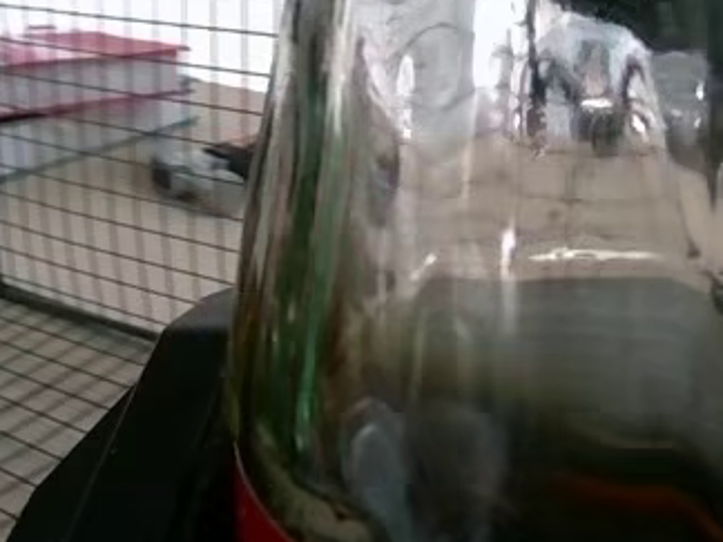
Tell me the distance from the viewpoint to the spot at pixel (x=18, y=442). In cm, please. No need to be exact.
Close to 31 cm.
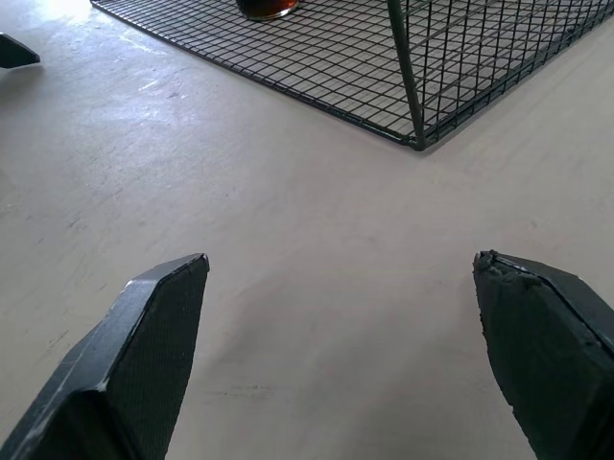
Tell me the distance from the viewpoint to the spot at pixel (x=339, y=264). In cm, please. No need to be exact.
Close to 13 cm.
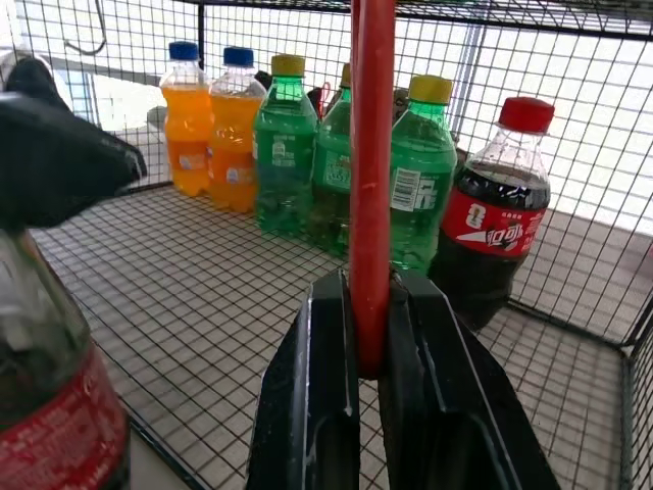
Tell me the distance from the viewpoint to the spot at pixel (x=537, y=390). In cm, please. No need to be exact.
Close to 26 cm.
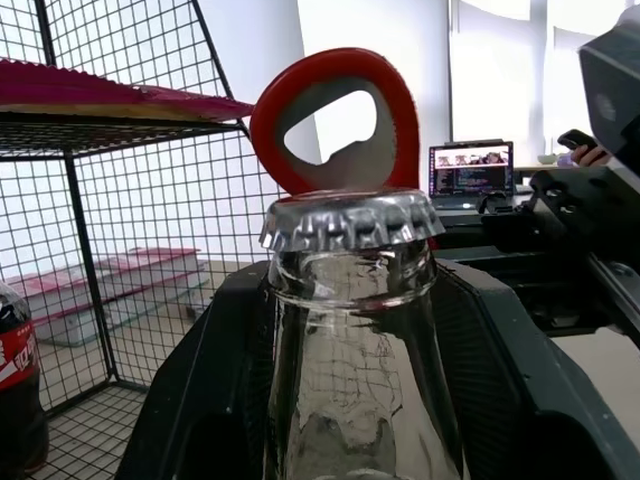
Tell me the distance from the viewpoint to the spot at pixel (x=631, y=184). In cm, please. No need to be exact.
Close to 15 cm.
